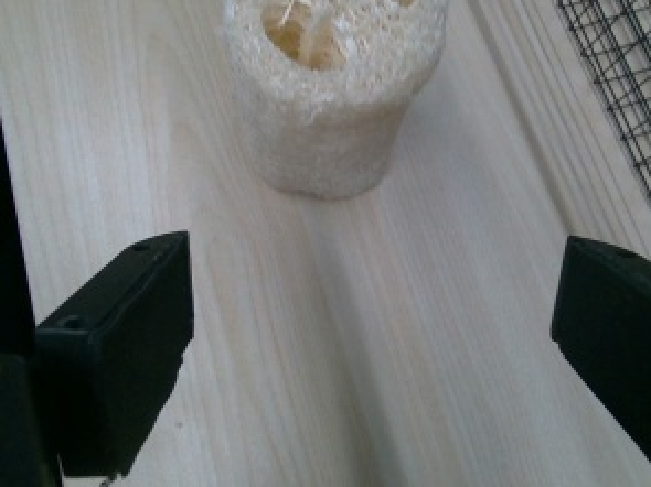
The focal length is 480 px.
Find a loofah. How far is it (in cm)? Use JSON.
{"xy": [334, 18], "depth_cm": 12.3}
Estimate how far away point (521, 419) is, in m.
0.174
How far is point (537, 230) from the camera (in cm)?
19.1
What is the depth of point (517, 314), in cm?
18.3
